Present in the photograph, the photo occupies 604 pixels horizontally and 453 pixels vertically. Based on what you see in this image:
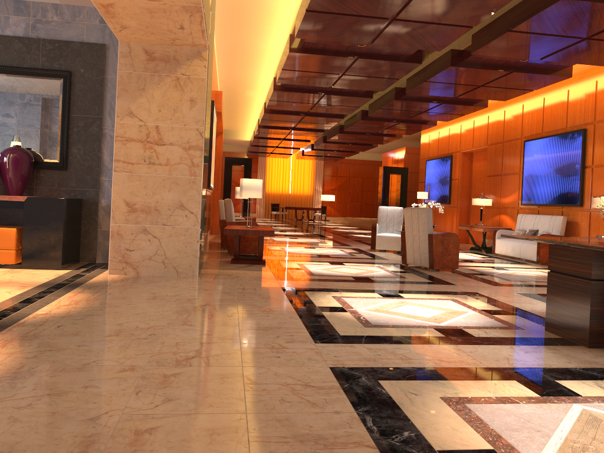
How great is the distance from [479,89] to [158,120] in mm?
6513

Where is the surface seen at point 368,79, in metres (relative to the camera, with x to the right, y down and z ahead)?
(1.23, -2.32, 9.61)

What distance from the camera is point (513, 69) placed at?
8.66 metres

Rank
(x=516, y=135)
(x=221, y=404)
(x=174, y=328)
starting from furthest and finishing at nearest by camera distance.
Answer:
(x=516, y=135) → (x=174, y=328) → (x=221, y=404)

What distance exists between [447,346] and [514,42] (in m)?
5.15

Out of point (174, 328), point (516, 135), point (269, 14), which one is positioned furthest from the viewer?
point (516, 135)

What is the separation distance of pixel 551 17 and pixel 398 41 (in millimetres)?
1972

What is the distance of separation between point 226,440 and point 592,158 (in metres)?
9.53

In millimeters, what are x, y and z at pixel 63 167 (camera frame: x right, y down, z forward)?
(-3195, -514, 6999)

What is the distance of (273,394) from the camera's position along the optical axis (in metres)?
2.56

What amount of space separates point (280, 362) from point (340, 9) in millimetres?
4599

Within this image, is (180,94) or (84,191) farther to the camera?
(84,191)

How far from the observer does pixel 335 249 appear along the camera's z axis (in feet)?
36.1

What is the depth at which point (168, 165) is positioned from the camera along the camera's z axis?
6.19 m

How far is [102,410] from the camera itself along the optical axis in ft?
7.46

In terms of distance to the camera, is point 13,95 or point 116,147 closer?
point 116,147

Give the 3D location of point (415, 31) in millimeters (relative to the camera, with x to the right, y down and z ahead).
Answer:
(1500, -2299, 6904)

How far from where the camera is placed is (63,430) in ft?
6.76

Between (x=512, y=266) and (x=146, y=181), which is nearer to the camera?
(x=146, y=181)

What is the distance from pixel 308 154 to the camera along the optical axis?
80.9 ft

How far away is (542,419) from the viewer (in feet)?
7.91

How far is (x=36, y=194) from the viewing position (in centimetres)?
698

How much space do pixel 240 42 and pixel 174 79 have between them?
4.90m
